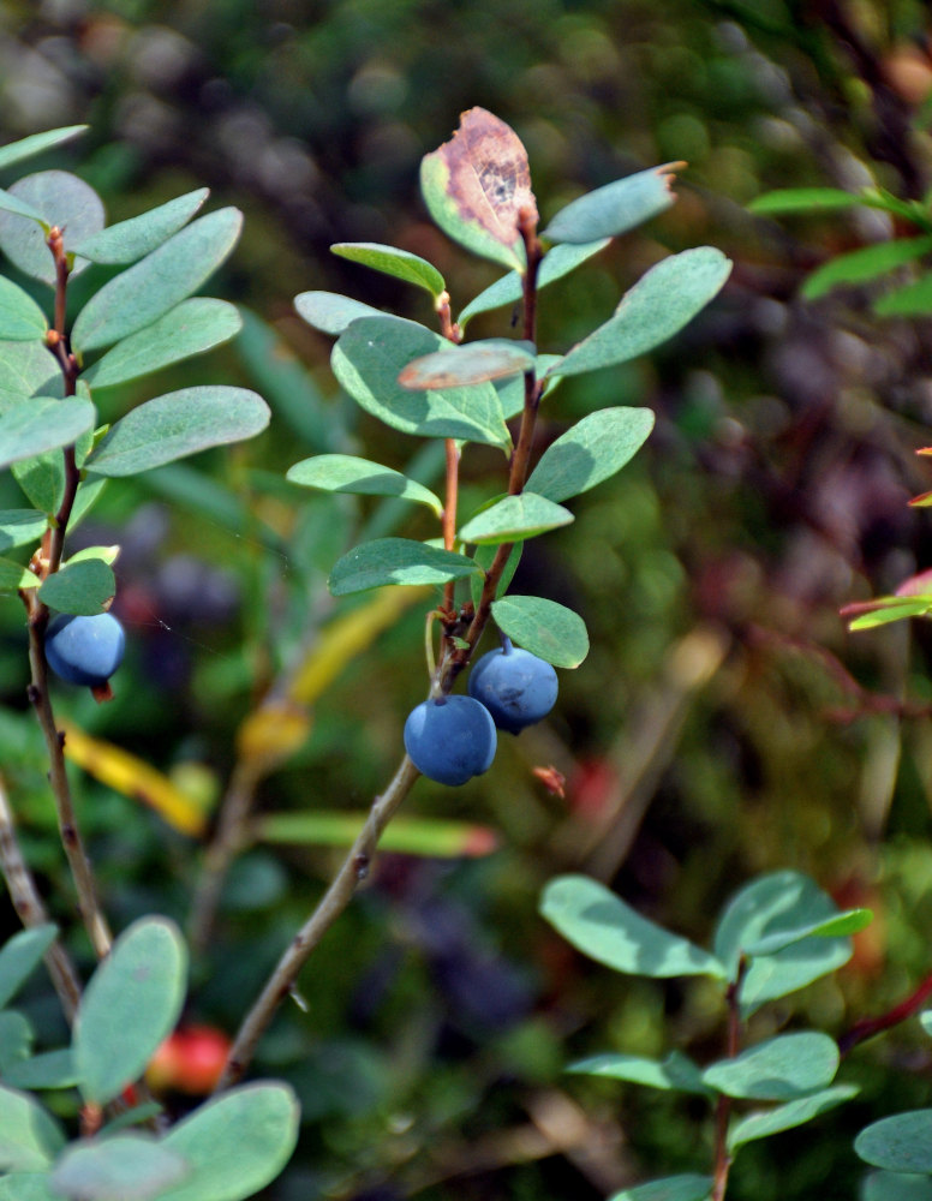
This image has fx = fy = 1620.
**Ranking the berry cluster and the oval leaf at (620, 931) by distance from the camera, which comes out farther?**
oval leaf

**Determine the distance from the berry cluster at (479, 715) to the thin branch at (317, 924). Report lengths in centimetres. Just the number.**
2.6

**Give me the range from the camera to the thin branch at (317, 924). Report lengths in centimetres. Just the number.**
14.8

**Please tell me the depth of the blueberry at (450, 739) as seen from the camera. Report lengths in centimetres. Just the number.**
13.9

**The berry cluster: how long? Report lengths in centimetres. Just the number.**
1.5

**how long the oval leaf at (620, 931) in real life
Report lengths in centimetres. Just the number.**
2.0

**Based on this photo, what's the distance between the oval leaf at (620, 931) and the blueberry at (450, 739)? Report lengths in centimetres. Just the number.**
4.2

